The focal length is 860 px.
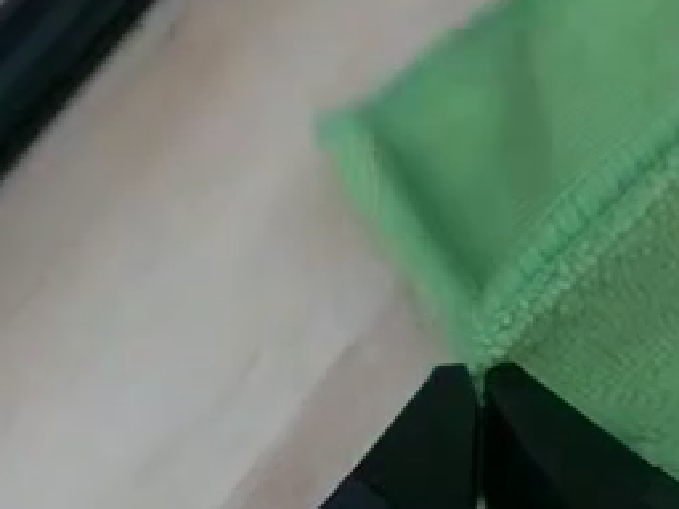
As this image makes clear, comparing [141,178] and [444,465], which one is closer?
[444,465]

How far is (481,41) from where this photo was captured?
18.4 centimetres

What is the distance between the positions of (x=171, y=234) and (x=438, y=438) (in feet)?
0.436

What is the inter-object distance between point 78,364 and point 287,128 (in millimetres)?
73

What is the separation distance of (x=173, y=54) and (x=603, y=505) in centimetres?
17.7

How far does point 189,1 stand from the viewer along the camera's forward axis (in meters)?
0.220

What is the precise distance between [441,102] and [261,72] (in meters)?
0.052

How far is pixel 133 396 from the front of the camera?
0.637 feet

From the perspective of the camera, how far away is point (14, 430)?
0.198m

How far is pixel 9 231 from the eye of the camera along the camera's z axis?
21.2 centimetres

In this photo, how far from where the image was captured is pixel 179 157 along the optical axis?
8.21 inches

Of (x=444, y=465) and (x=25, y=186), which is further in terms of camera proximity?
(x=25, y=186)

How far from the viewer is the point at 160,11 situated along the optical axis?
0.221m

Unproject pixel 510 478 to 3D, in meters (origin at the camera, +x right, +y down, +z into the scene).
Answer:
(0.017, 0.022, 0.084)

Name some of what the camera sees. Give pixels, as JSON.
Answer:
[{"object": "stitched hem", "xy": [558, 261]}]

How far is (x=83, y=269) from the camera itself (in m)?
0.205

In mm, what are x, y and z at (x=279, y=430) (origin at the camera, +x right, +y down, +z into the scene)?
(-13, 38, 185)
